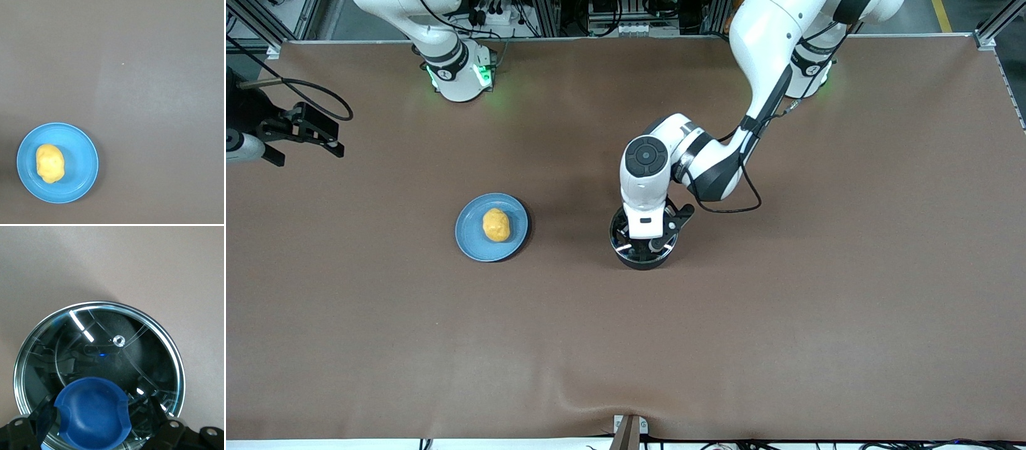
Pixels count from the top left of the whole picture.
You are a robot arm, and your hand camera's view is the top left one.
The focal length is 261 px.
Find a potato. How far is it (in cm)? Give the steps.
Pixel: (49, 162)
Edge pixels: (49, 143), (51, 183)
Size in the image = √((51 − 49)² + (183 − 143)²) = 40 px
True size ≈ 9.2 cm
Distance = focal length × true size ÷ size in the image = 261 × 9.2 ÷ 40 = 60.0 cm
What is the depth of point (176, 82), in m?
0.609
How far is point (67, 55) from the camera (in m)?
0.610
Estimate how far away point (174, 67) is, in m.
0.605
